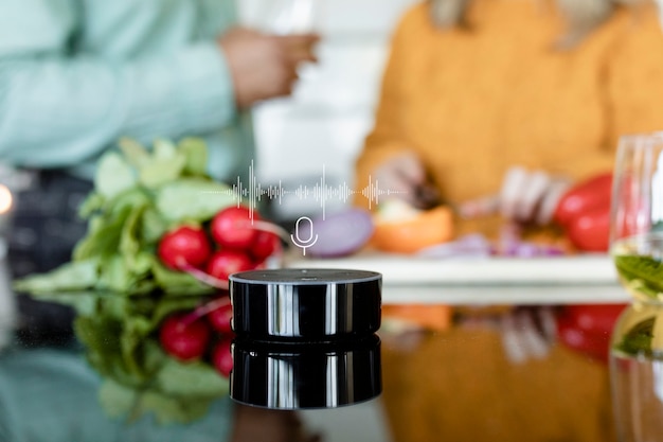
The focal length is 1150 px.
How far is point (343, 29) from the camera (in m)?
1.763
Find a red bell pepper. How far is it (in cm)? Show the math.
Location: (587, 213)
Endpoints: (583, 250), (592, 177)
Size in the image = √((592 - 583)² + (250 - 177)²) = 74 px
Real size ≈ 7.9 cm
Distance = focal length · real size / size in the image = 1150 · 7.9 / 74 = 122.8 cm
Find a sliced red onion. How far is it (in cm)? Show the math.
Location: (336, 233)
Endpoints: (293, 242), (374, 225)
Size in the image = √((374 - 293)² + (242 - 225)²) = 83 px
Real size ≈ 7.5 cm
Distance = focal length · real size / size in the image = 1150 · 7.5 / 83 = 103.9 cm
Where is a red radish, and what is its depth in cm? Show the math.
Location: (184, 247)
Endpoints: (158, 251), (209, 244)
Size in the image = √((209 - 158)² + (251 - 244)²) = 51 px
Real size ≈ 4.0 cm
Distance = focal length · real size / size in the image = 1150 · 4.0 / 51 = 90.2 cm
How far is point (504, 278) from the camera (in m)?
0.991
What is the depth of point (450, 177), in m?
1.588
